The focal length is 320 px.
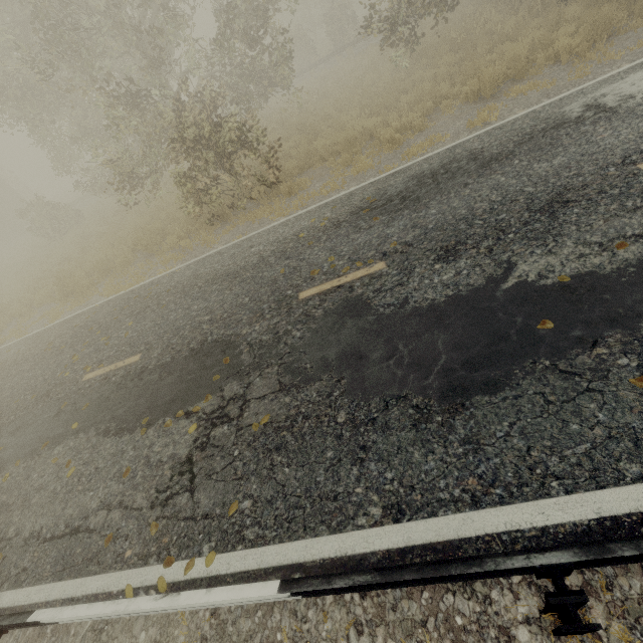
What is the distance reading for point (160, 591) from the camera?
3328 mm

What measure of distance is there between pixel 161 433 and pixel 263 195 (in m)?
7.73

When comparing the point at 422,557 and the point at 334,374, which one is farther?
the point at 334,374

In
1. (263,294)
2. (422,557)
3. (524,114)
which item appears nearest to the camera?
(422,557)

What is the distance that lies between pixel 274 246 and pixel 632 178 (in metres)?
6.06

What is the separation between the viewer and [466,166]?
20.6 ft

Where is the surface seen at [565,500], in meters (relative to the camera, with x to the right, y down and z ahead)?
(1.89, 1.39, 2.50)

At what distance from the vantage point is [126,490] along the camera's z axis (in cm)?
432

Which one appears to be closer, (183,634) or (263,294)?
(183,634)

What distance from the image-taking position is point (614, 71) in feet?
21.5

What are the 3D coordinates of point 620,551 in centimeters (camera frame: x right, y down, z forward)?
(156, 120, 168)

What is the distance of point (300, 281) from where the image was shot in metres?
5.86

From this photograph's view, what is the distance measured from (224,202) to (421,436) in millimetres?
10135

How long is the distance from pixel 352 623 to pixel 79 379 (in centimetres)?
695

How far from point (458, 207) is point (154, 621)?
22.1 ft

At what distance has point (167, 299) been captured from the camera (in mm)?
7816

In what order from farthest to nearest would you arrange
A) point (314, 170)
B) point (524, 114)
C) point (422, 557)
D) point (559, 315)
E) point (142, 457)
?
point (314, 170) → point (524, 114) → point (142, 457) → point (559, 315) → point (422, 557)

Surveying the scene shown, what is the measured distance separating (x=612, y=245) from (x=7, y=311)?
1928 centimetres

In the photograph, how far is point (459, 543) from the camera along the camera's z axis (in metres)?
2.61

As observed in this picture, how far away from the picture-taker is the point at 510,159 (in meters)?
5.78

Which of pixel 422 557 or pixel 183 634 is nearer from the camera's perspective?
pixel 422 557

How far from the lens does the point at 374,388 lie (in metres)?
3.78

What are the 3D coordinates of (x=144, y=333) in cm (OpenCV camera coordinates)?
(-390, 25, 708)
